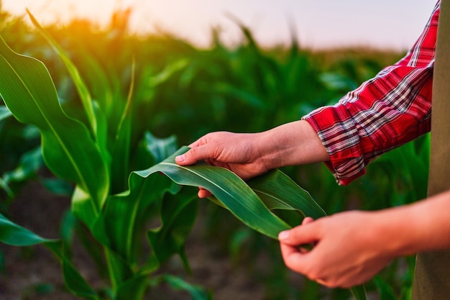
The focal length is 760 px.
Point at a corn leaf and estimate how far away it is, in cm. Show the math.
Pixel: (221, 191)
Opposite edges: (162, 161), (287, 227)
Span in pixels = √((287 - 162)² + (227 - 161)²) = 141 px
Real span ≈ 21.8 cm
Distance from the camera = focal length × real span / span in pixels = 760 × 21.8 / 141 = 117.5 cm
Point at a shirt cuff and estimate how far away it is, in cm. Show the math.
Pixel: (338, 142)
Opposite edges: (324, 106), (354, 178)
Span in pixels = √((354 - 324)² + (178 - 106)²) = 78 px
Real span ≈ 13.4 cm
Distance from the camera = focal length × real span / span in pixels = 760 × 13.4 / 78 = 130.6 cm
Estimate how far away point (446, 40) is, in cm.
113.7
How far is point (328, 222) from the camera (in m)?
1.018
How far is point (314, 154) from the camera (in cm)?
131.5
